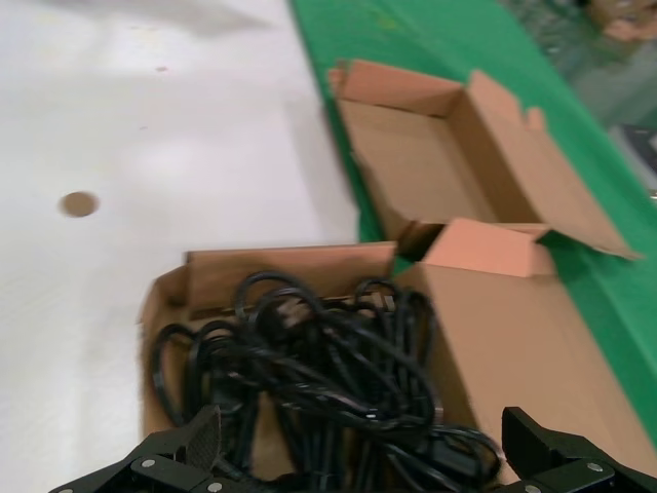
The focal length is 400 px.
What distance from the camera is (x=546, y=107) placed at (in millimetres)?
738

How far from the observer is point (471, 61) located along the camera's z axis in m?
0.73

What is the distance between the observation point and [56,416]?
0.822 ft

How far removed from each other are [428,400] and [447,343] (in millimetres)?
85

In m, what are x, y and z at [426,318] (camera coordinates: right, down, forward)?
(0.080, 0.059, 0.337)

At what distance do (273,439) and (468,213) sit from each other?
34.4cm

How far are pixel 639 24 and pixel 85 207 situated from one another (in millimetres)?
5365

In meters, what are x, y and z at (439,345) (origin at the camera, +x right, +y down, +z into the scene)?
(0.091, 0.080, 0.334)

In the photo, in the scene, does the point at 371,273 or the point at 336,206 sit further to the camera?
the point at 336,206

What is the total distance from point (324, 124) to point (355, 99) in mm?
67

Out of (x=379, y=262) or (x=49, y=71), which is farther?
(x=49, y=71)

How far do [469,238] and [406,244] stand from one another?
61mm

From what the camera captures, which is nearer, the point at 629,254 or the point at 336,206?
the point at 336,206

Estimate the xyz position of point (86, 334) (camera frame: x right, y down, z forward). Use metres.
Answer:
(-0.173, 0.060, 0.282)

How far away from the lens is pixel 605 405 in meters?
0.39

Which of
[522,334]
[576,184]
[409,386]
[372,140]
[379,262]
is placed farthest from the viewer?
[576,184]

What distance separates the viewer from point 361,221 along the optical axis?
0.43 m

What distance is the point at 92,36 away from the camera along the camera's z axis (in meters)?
0.45

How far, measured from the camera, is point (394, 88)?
53.0cm

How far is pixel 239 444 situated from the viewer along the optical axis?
0.26 meters

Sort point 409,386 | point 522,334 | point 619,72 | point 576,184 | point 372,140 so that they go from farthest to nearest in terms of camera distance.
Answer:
point 619,72 → point 576,184 → point 372,140 → point 522,334 → point 409,386

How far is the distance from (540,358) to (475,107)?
334 millimetres

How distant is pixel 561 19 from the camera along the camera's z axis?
376.0 centimetres
